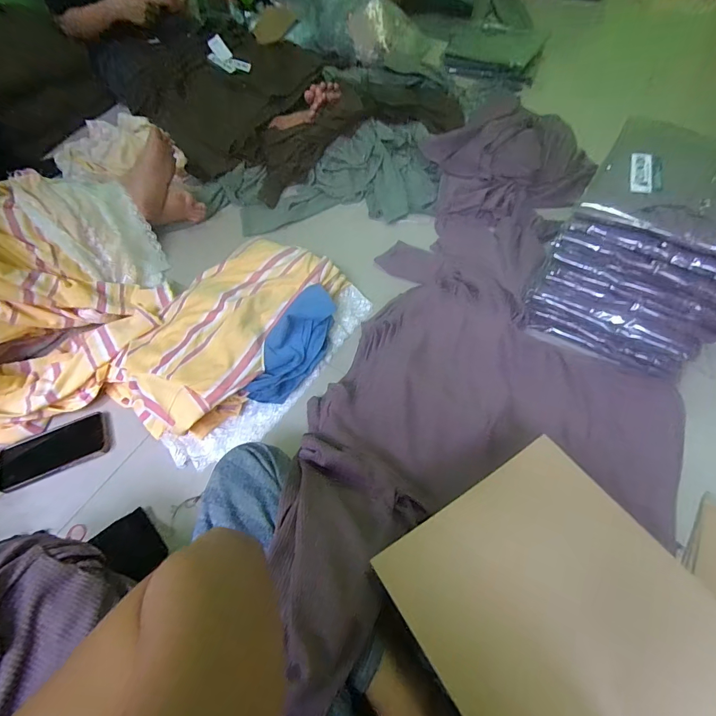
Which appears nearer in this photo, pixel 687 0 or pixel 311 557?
pixel 311 557

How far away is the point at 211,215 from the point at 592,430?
926 mm

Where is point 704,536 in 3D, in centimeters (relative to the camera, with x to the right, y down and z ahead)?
(48.0, 24.7, 55.5)

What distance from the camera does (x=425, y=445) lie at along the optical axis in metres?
0.615

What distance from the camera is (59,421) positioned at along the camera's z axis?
0.657 metres

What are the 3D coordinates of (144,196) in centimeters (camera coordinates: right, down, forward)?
(-47.5, -36.1, 84.3)

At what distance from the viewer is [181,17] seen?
1121 mm

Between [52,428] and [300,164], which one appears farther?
[300,164]

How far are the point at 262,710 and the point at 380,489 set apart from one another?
25.5 centimetres

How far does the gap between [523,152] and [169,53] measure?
104.0 centimetres

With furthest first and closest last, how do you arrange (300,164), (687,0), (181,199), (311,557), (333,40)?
(687,0) → (333,40) → (300,164) → (181,199) → (311,557)

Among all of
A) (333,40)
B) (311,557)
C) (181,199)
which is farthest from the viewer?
(333,40)

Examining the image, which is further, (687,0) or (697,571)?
(687,0)

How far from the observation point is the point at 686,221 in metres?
0.534

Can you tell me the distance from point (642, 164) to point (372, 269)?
1.561 feet

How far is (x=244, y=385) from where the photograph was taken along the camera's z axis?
2.030 feet

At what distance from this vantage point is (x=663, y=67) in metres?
1.294

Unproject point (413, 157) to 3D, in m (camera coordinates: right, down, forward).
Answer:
(0.144, -0.521, 1.005)

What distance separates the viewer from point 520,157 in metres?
0.913

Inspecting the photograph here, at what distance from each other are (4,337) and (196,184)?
2.003 feet

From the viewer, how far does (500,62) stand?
1286mm

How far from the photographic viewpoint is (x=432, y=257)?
84.4cm

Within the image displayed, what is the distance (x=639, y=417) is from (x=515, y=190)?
21.55 inches
